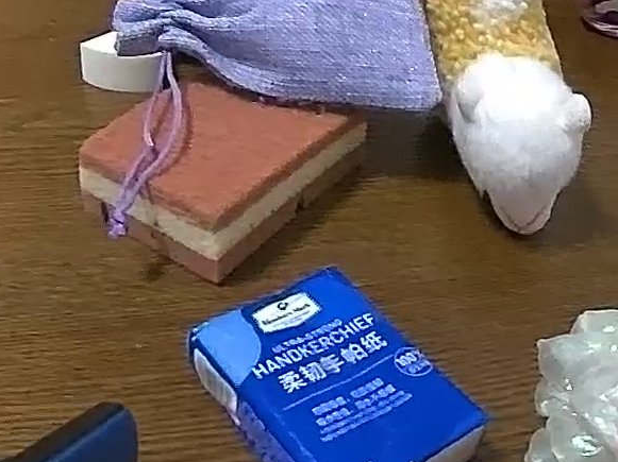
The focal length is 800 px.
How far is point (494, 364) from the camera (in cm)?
26.5
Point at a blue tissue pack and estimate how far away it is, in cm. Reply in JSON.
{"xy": [346, 414], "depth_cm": 20.8}
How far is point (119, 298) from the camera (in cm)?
26.5
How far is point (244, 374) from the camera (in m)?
0.213
